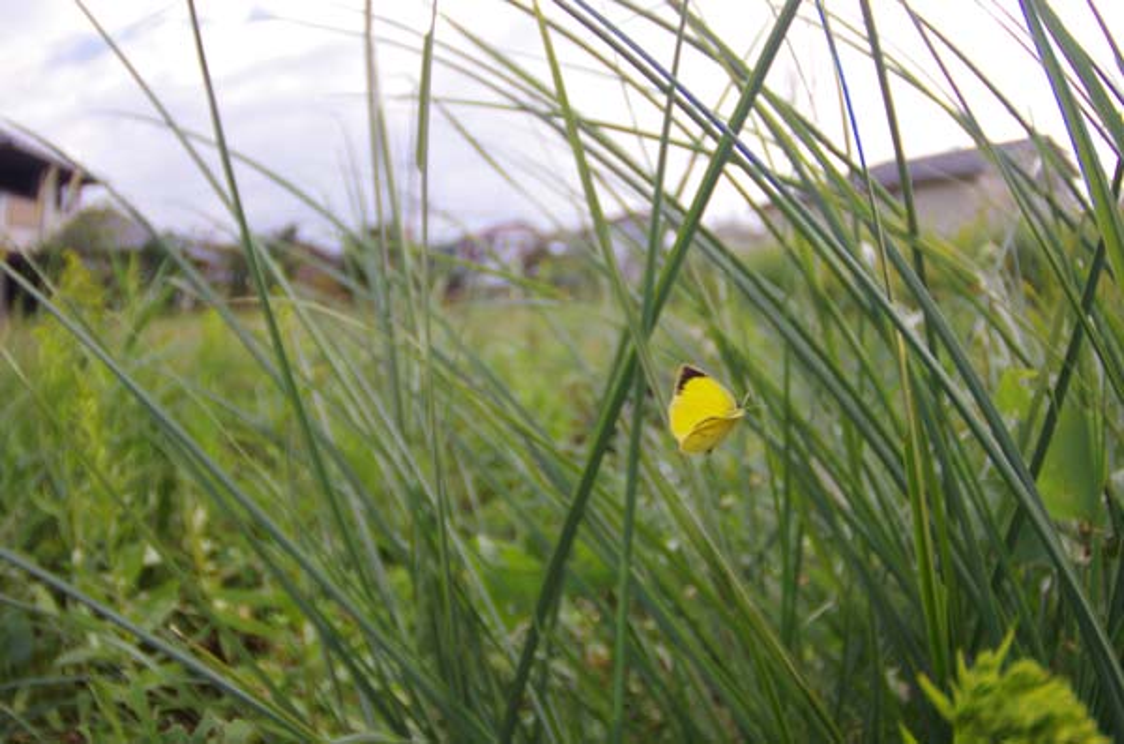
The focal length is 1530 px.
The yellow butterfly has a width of 0.02 m.
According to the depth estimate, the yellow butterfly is 0.48 m from the camera.
